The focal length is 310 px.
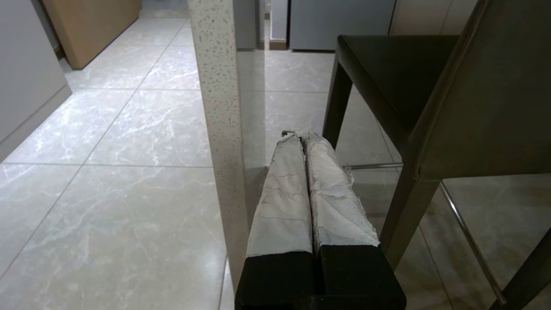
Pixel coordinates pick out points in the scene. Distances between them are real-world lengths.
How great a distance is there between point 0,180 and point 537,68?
1439 millimetres

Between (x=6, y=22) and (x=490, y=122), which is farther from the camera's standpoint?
(x=6, y=22)

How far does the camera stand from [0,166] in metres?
1.122

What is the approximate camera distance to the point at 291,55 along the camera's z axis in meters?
1.967

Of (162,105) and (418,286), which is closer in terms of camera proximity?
(418,286)

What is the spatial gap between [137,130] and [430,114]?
4.016 feet

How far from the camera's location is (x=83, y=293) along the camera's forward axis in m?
0.772

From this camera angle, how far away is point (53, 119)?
1.357 metres

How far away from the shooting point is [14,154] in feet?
3.837

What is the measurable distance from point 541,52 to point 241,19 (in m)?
0.275

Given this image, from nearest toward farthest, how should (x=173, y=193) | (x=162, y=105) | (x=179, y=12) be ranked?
(x=173, y=193), (x=162, y=105), (x=179, y=12)

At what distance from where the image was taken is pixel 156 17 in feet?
8.189

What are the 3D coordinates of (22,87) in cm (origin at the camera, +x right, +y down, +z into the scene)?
(-100.6, -26.8, 123.7)

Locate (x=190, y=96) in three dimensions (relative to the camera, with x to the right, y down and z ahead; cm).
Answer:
(-42.1, -28.8, 154.8)

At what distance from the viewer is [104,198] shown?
1019 millimetres

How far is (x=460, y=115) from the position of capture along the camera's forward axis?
32.2 cm

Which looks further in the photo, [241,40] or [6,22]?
[6,22]

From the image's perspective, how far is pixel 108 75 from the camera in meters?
1.699

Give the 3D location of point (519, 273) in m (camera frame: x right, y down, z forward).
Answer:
(0.493, 0.240, 0.622)

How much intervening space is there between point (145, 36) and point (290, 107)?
1.310 m

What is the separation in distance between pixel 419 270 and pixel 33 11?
5.693ft

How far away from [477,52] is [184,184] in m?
0.961

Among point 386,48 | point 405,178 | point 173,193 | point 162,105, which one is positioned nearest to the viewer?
point 405,178
